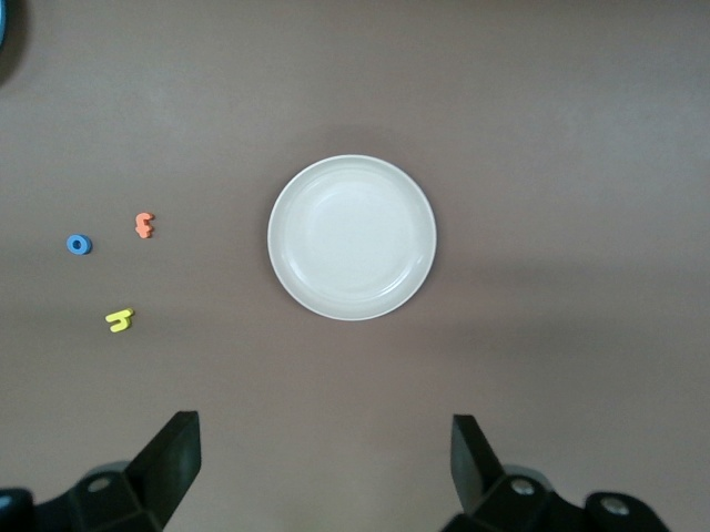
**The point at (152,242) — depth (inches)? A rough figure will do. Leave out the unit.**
21

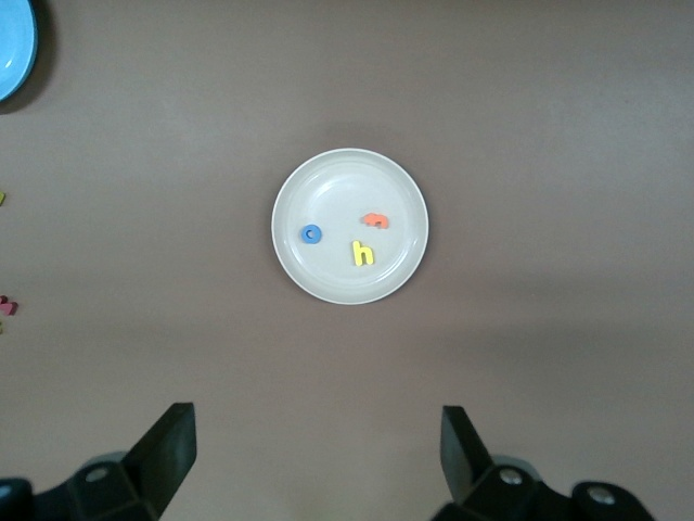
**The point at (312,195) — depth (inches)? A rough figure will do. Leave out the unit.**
21

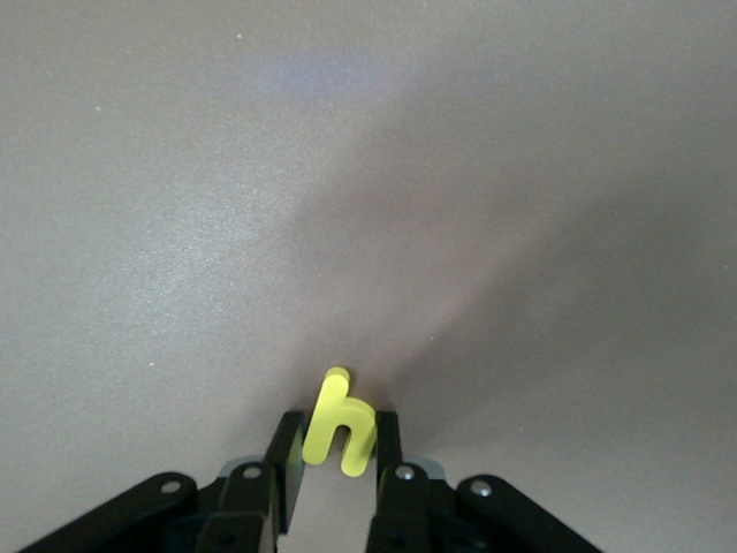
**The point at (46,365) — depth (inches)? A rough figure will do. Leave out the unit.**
6

